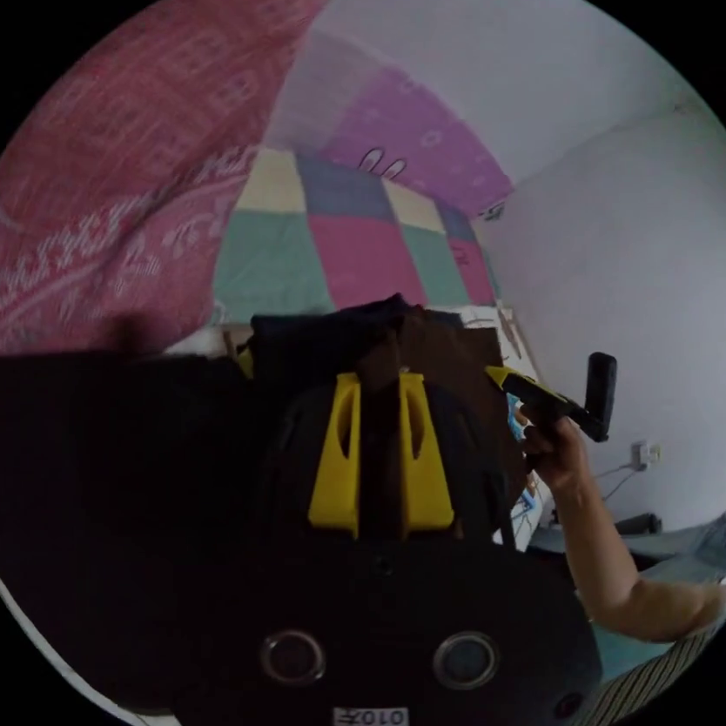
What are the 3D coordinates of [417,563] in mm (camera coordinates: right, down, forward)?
(12, 47, 44)

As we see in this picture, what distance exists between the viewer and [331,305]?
0.744 meters

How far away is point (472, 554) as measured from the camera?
45mm

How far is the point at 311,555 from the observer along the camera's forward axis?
46 mm

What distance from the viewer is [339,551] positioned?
48mm

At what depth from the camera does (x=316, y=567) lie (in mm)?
44

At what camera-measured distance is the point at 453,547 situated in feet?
0.153

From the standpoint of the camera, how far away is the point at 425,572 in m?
0.042

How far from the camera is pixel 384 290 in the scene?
892mm

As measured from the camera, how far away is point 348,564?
45mm
